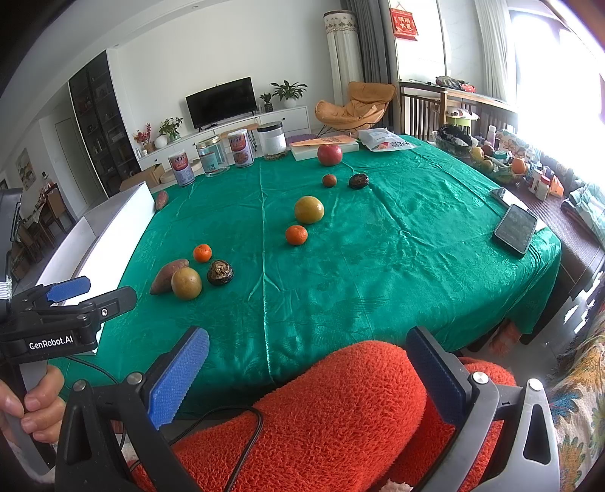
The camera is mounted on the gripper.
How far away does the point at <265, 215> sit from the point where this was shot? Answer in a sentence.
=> Looking through the camera, the point at <265, 215> is about 45.7 centimeters away.
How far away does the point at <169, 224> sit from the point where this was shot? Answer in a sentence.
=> Looking through the camera, the point at <169, 224> is about 50.9 centimeters away.
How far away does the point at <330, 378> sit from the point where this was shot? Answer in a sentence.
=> Looking through the camera, the point at <330, 378> is about 17.7 centimeters away.
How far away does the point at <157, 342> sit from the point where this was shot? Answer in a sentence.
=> Looking through the camera, the point at <157, 342> is about 27.1 centimeters away.
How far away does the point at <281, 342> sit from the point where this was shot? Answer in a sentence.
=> Looking through the camera, the point at <281, 342> is about 25.8 centimeters away.
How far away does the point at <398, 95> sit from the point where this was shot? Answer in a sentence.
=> Looking through the camera, the point at <398, 95> is about 190.7 centimeters away.
